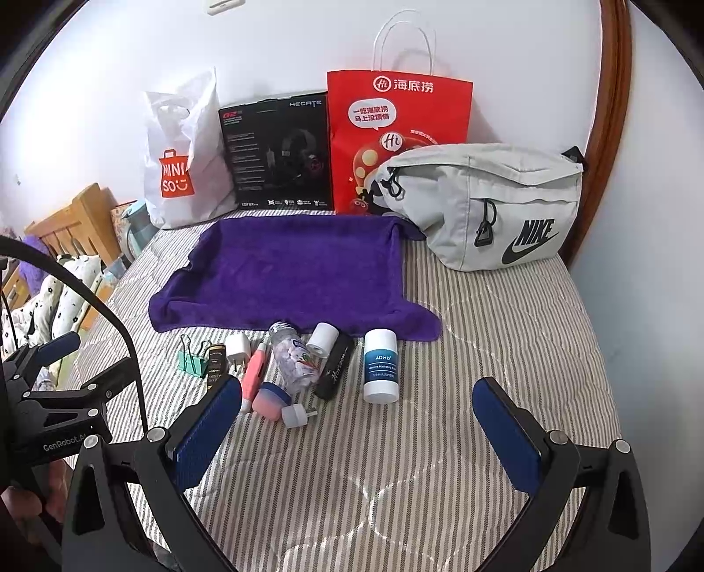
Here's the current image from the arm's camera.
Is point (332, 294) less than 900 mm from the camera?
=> yep
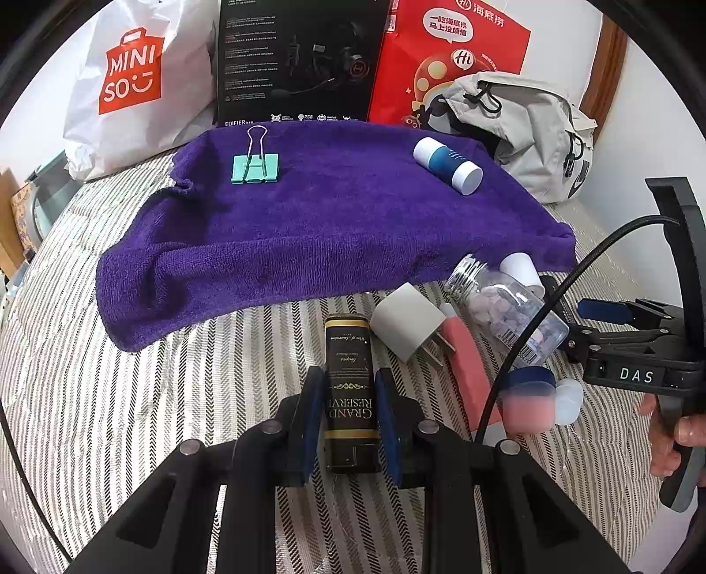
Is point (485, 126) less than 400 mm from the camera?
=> yep
